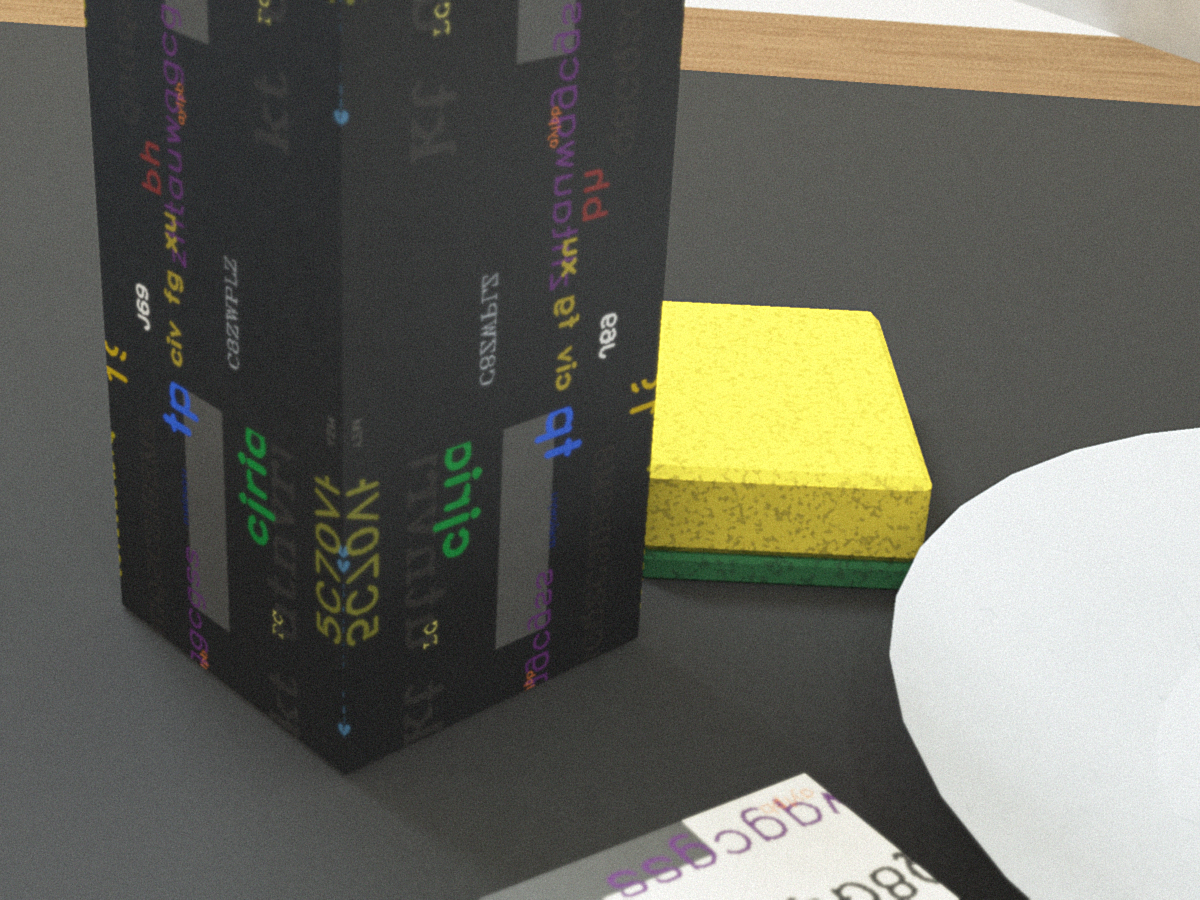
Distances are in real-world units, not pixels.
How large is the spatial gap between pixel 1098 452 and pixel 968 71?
4.040 metres

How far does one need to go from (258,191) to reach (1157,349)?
0.285 metres

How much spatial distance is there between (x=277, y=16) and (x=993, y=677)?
0.159 meters

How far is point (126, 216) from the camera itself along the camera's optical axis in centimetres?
32.2

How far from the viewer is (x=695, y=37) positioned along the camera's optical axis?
173.87 inches

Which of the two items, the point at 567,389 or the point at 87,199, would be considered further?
the point at 87,199

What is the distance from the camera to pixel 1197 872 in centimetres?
30.2

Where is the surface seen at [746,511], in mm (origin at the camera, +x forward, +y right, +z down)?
(376, 28, 12)

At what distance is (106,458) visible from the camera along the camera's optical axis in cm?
41.6

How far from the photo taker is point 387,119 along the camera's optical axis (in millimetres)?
276

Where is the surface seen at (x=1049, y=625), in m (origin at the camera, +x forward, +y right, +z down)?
(0.352, 0.080, 0.031)

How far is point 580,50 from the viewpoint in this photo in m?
0.298

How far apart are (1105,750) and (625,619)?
3.44 inches

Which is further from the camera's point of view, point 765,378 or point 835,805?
point 765,378

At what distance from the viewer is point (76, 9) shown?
14.245 feet

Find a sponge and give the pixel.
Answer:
[781, 451]

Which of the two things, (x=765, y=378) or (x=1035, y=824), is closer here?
(x=1035, y=824)

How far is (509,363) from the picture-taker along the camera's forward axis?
12.28 inches
